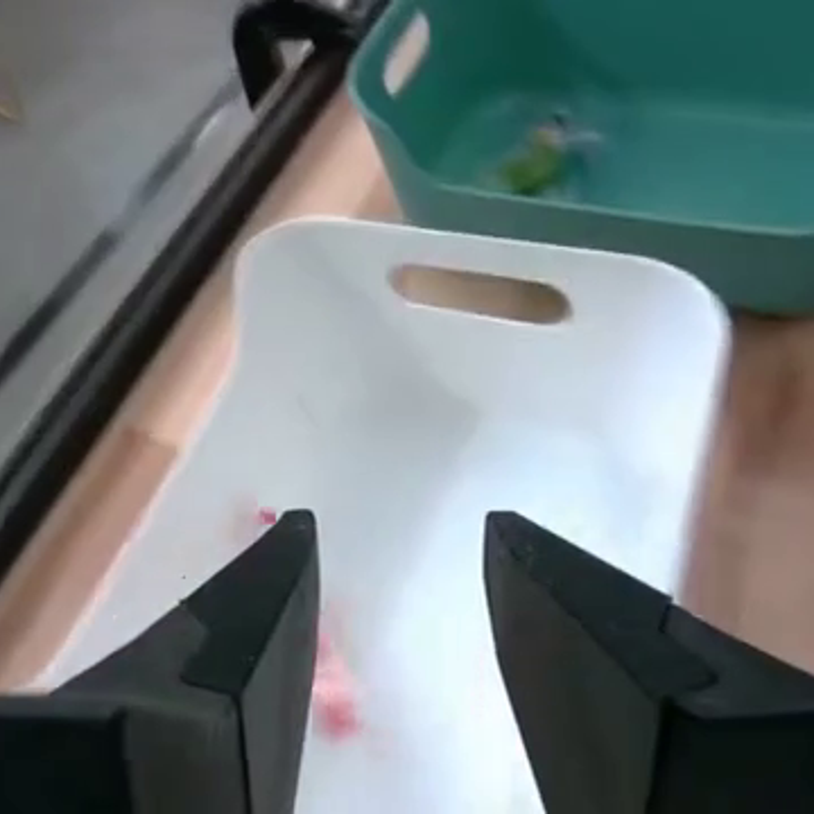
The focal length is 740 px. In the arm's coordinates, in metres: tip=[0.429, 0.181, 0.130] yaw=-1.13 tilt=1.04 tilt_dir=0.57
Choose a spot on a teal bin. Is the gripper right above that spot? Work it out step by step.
Teal bin: at (785, 120)
Going straight down, the gripper lands at: (468, 755)
Gap right in the picture ~ 0.164 m
Gap up in the picture ~ 0.243 m
Picture right, in the arm's axes = (cos(yaw), sin(yaw)) = (cos(-1.13), sin(-1.13)) = (0.427, -0.904)
Picture up, in the arm's axes = (-sin(yaw), cos(yaw)) = (0.904, 0.427)
Move = gap right * picture right + gap up * picture up = 0.164 * (0.427, -0.904) + 0.243 * (0.904, 0.427) = (0.290, -0.044) m
Target = tip + move = (0.429, 0.181) + (0.290, -0.044) = (0.719, 0.137) m
Distance to move = sqrt(0.290**2 + (-0.044)**2) = 0.293 m
Lined up (within 0.02 m)? 0.293 >= 0.02, so no
